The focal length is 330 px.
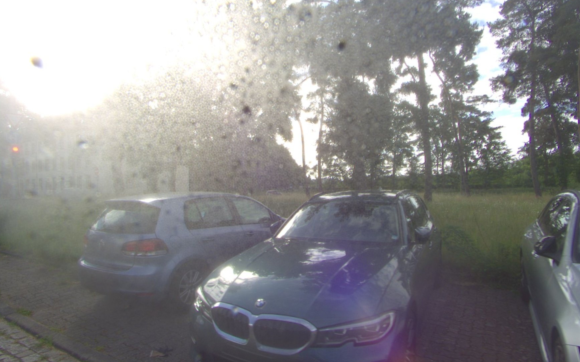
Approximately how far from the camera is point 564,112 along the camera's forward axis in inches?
1703

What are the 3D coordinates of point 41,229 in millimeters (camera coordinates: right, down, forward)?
(-5953, 1120, 7685)

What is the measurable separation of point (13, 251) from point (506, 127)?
173 ft

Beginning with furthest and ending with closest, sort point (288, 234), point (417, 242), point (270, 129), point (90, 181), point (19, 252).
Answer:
point (90, 181), point (270, 129), point (19, 252), point (288, 234), point (417, 242)

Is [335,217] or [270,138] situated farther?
[270,138]

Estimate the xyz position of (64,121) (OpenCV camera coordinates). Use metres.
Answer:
(-13.43, -3.43, 19.29)

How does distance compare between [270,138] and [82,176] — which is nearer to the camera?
[270,138]

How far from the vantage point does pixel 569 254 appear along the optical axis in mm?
2498

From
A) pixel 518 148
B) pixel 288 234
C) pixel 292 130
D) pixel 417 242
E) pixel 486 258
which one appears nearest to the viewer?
pixel 417 242

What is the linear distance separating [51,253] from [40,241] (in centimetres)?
92

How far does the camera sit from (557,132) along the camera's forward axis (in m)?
40.2

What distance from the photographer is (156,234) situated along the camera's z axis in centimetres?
379

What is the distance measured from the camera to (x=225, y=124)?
22.8m

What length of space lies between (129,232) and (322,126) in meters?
49.0

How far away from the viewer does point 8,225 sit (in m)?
8.70

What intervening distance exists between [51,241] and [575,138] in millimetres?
54461

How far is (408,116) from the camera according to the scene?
444 inches

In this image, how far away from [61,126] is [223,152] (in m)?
9.64

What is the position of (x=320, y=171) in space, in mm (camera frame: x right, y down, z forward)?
(4657, -1341, 49528)

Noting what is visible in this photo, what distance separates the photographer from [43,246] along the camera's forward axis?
6879 millimetres

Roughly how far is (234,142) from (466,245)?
20.3 m

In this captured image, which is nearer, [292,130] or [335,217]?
[335,217]

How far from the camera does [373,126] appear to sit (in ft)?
27.7
